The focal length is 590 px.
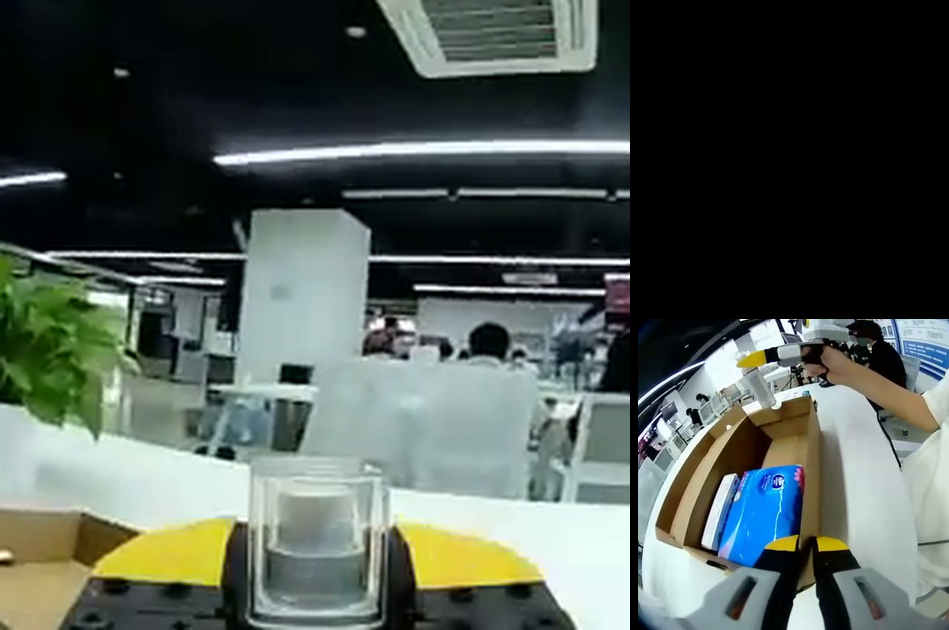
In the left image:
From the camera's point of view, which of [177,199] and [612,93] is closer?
[612,93]

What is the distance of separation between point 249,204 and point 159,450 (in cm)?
416.3

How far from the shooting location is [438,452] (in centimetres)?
115.8

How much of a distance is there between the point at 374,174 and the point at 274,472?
4.662 meters

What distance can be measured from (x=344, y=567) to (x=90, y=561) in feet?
1.185

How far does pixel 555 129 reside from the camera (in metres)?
3.480

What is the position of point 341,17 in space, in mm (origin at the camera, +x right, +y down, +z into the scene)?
(142, -1482, 2681)

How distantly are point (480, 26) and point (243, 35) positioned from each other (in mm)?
1275

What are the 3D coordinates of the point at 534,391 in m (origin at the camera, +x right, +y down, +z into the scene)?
(0.441, 0.160, 1.128)

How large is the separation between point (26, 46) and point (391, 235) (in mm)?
3397

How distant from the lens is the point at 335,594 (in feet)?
0.337

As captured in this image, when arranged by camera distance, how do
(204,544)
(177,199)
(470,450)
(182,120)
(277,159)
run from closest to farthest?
(204,544)
(470,450)
(182,120)
(277,159)
(177,199)

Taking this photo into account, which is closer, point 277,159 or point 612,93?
point 612,93

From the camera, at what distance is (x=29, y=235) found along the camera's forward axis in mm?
5099

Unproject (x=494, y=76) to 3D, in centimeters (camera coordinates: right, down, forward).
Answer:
(102.3, -131.9, 300.3)

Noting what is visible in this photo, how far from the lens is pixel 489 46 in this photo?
2527mm

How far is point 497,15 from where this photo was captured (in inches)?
89.72

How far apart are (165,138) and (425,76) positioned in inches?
81.65

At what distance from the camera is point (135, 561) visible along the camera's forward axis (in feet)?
0.279

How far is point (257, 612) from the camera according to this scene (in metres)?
0.097

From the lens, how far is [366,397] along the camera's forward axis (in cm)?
125.1

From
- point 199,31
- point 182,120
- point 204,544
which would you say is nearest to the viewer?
point 204,544

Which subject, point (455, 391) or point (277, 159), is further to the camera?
point (277, 159)
